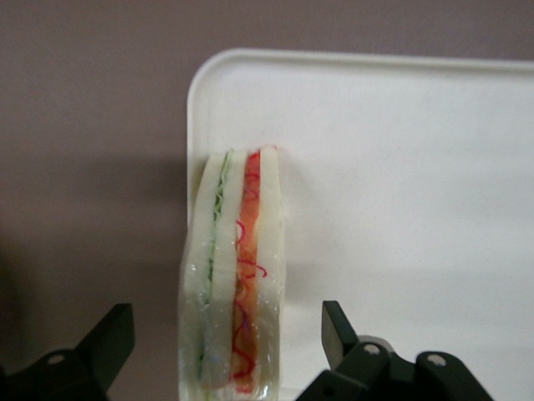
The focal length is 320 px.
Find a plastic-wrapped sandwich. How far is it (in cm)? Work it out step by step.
Pixel: (232, 277)
Edges: (182, 273), (284, 273)
Size in pixels = 284 - 182 = 102 px
Physical size ≈ 4.7 cm
Depth = focal length · physical size / size in pixels = 320 · 4.7 / 102 = 14.7 cm
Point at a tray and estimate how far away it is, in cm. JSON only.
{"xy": [406, 152], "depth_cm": 21.2}
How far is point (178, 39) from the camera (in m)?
0.207
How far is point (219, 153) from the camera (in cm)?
21.9
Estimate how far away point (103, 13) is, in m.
0.207
